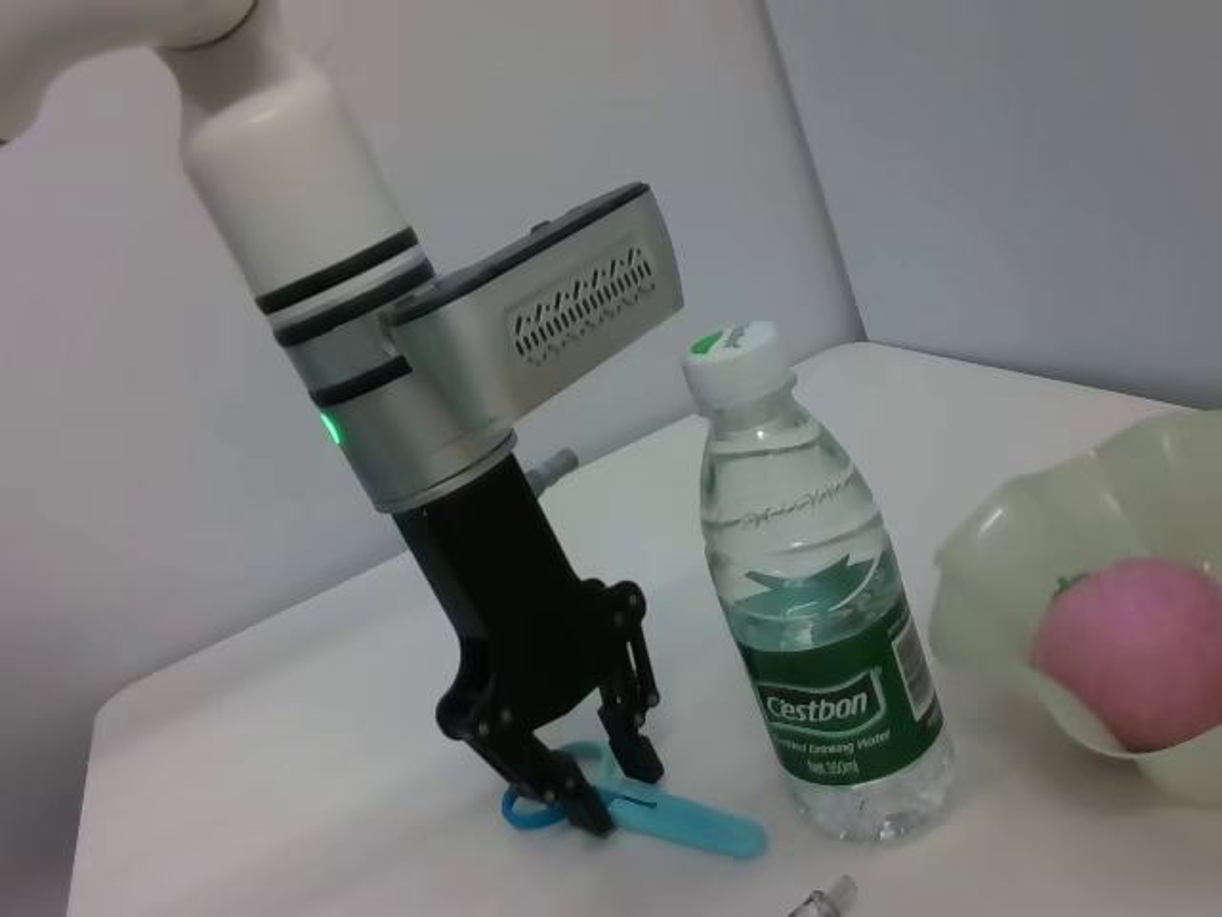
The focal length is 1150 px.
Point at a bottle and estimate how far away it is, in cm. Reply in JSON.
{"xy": [804, 568], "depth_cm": 35.8}
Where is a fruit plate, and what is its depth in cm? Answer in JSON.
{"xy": [1142, 495], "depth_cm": 46.5}
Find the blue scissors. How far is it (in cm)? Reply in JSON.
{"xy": [638, 807], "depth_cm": 44.4}
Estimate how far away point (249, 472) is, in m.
0.778
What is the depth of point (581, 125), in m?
0.801
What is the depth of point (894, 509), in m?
0.615
